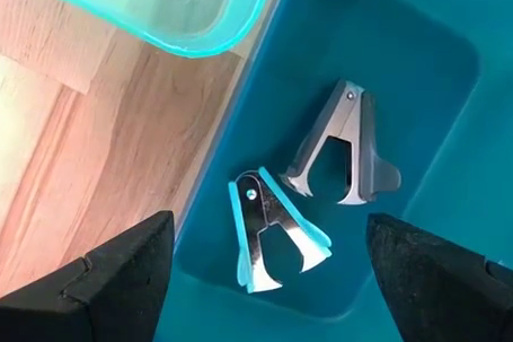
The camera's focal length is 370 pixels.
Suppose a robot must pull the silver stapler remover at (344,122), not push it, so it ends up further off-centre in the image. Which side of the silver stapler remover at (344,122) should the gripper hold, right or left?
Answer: right
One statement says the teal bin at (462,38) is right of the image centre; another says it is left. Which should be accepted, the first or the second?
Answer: the first
